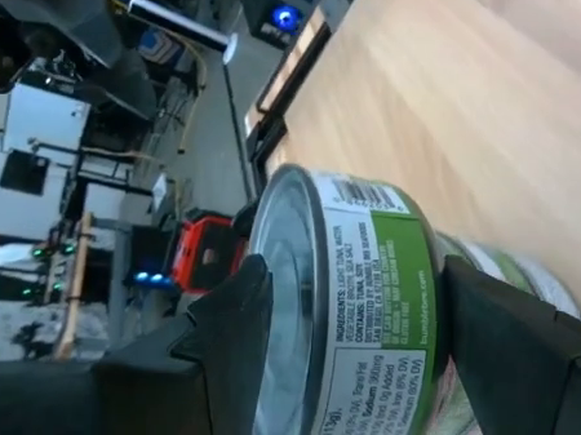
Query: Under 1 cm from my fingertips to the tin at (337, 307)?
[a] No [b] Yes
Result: a
